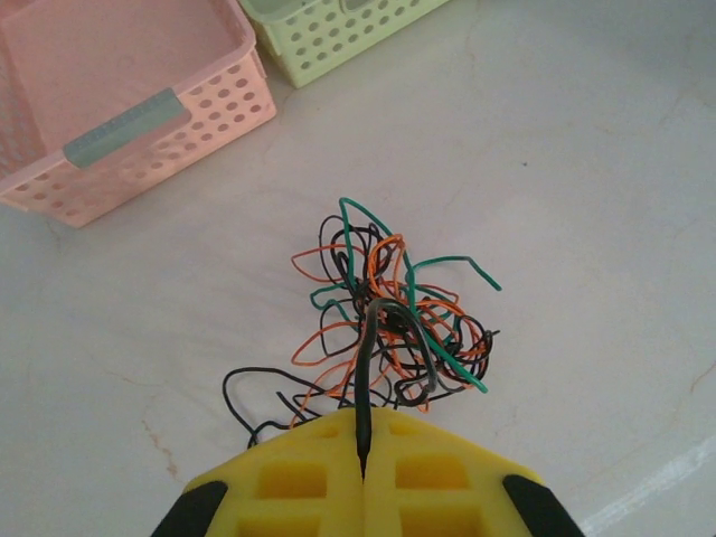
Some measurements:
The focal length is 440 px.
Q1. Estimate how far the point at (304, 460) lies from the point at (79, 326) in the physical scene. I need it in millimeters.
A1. 326 millimeters

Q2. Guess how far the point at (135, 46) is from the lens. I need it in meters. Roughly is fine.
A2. 0.40 meters

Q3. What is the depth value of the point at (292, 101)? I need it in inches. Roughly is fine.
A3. 14 inches

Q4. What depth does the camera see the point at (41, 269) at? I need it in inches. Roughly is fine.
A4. 14 inches

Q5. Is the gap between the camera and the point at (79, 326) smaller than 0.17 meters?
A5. nope

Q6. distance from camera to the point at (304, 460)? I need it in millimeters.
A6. 72 millimeters

